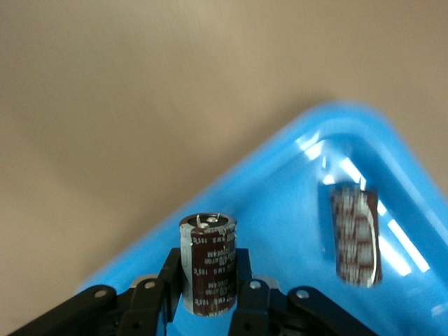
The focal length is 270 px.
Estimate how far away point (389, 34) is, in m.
0.176
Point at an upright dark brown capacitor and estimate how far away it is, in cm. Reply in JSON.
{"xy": [208, 266], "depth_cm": 12.7}
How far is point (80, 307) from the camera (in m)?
0.100
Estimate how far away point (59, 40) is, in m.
0.200
